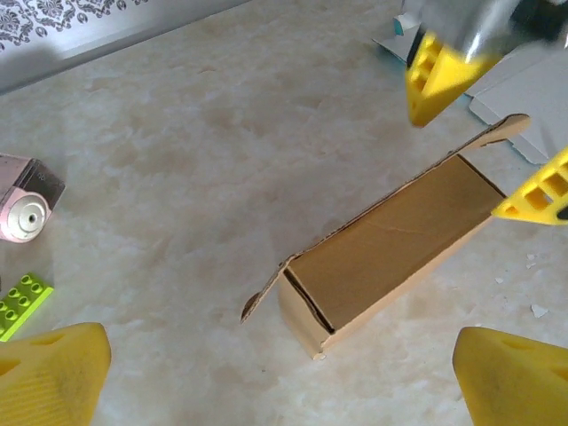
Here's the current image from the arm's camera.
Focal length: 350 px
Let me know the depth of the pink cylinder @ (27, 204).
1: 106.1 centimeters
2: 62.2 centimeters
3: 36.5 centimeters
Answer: 3: 36.5 centimeters
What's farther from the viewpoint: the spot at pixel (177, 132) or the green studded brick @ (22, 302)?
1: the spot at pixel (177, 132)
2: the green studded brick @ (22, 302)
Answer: 1: the spot at pixel (177, 132)
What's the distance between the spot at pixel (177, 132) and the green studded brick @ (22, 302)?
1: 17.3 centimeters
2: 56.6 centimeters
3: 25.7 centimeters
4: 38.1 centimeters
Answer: 3: 25.7 centimeters
